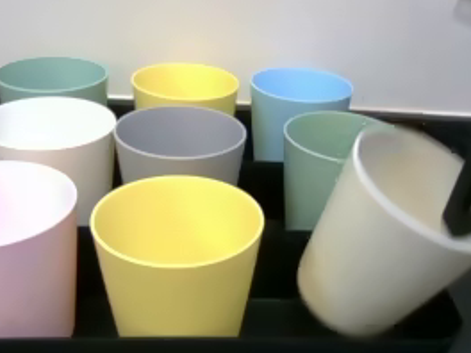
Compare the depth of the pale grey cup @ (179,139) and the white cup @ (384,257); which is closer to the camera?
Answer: Going with the white cup.
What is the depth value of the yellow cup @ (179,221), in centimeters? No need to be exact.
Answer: 30 cm or so.
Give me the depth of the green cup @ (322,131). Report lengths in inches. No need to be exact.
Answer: Maybe 16 in.
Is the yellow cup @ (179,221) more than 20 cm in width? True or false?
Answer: False
